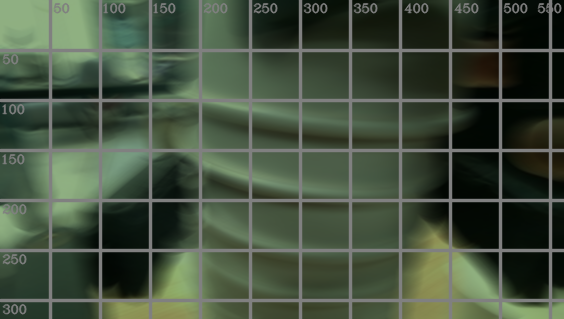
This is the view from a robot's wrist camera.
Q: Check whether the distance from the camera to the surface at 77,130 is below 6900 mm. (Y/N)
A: Y
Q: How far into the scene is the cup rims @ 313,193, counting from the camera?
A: about 60 mm
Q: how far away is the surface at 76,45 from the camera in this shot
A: about 3877 mm
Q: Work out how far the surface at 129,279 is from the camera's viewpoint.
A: about 66 mm
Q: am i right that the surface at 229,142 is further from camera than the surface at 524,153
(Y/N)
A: N
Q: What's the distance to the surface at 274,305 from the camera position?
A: about 74 mm
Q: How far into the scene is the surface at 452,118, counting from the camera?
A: about 66 mm
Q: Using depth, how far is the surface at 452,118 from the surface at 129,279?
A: about 83 mm
